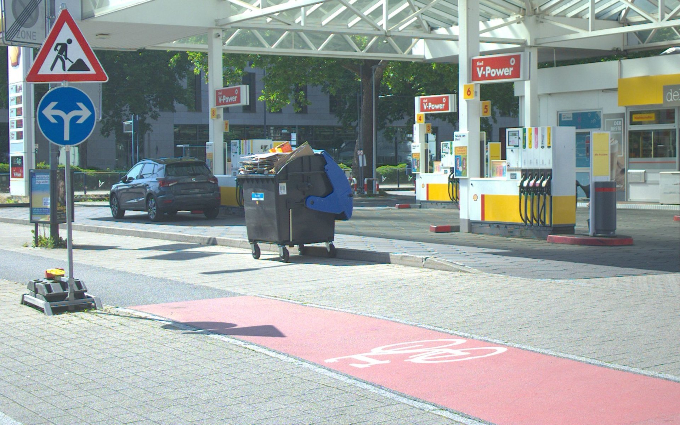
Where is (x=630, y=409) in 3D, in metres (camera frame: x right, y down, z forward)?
(1.75, 1.20, 7.25)

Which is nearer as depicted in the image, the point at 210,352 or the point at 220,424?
the point at 220,424

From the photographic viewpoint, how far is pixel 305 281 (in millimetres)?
14302

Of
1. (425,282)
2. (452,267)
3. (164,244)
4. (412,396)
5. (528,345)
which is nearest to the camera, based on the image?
(412,396)

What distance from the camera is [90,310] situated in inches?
485

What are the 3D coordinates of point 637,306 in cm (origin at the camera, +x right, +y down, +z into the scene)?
(279, 91, 1128)

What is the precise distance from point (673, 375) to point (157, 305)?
607 cm

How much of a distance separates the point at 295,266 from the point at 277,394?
26.8ft

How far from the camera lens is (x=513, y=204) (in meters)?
21.9

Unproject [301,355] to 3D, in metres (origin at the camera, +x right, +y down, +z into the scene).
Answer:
(-0.28, 1.14, 9.51)

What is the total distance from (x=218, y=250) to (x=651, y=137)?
820 inches

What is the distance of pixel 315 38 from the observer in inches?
1576

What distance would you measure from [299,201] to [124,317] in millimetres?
4979

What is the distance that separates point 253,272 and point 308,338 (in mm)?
5327

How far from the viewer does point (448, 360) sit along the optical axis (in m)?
9.04

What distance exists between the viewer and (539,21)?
3777 centimetres

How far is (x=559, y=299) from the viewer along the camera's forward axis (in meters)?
12.0

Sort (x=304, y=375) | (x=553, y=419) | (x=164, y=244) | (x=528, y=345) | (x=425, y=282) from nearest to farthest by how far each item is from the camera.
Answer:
(x=553, y=419) → (x=304, y=375) → (x=528, y=345) → (x=425, y=282) → (x=164, y=244)

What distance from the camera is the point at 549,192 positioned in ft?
69.3

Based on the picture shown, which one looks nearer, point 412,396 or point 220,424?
point 220,424

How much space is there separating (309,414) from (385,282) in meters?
6.64

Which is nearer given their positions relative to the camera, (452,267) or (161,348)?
(161,348)

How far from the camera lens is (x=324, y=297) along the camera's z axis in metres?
12.8
